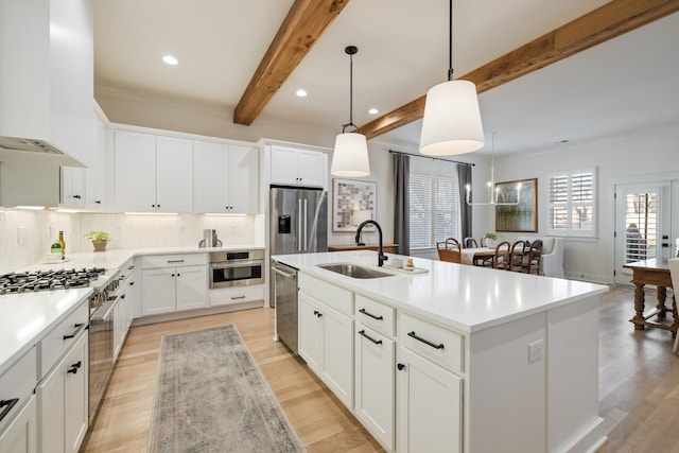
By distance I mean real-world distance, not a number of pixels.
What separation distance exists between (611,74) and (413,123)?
261 cm

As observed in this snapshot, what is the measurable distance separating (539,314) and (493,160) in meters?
7.58

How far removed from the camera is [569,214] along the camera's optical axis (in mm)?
6613

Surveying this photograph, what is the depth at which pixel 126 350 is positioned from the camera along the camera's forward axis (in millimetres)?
3000

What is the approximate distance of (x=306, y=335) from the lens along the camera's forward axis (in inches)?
98.5

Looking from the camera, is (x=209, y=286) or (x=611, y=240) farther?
(x=611, y=240)

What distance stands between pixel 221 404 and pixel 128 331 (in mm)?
2141

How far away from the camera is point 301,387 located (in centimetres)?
235

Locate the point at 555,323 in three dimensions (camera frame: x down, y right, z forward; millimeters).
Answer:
(470, 1052, 1447)

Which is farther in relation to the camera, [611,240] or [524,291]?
[611,240]

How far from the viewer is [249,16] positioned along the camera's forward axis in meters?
2.53

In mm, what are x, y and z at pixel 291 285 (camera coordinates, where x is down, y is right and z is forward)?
(549, -446, 2744)

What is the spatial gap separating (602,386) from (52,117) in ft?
13.1

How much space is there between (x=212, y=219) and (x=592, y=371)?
179 inches

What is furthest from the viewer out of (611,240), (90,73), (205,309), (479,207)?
(479,207)

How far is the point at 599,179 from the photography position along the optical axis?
241 inches

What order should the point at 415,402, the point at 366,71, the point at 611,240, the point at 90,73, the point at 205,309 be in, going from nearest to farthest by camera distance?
the point at 415,402 < the point at 90,73 < the point at 366,71 < the point at 205,309 < the point at 611,240

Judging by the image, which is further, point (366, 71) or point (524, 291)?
point (366, 71)

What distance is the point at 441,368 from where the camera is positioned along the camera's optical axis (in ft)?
4.05

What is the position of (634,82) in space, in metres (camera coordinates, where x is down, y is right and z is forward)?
(-1.76, 3.61, 3.62)

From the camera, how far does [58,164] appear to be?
210 cm

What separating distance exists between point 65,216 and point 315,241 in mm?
3055

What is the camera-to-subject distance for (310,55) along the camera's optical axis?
311 cm
